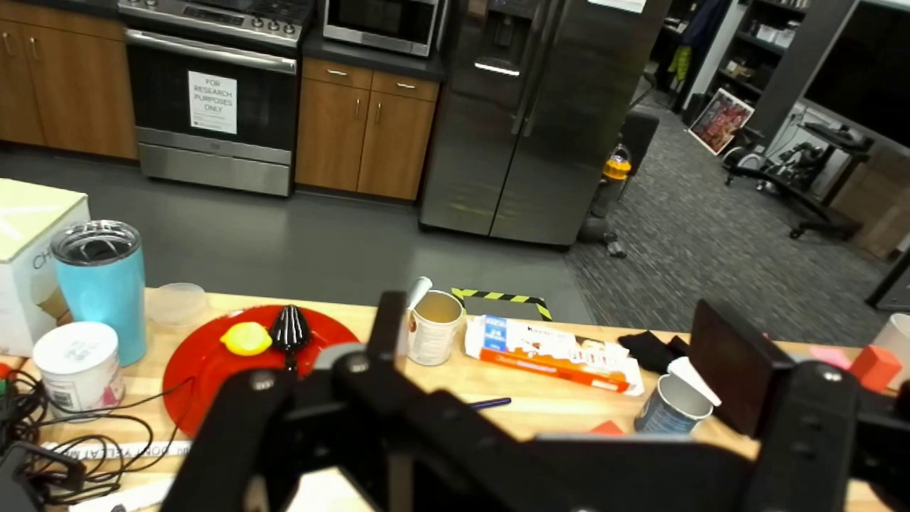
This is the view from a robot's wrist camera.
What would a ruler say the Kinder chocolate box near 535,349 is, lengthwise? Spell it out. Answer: Twenty-nine centimetres.
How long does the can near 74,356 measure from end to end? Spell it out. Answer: Ten centimetres.
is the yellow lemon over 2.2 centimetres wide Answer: Yes.
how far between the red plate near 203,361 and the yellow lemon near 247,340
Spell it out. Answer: Six centimetres.
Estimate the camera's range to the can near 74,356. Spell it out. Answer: Fifty-eight centimetres.
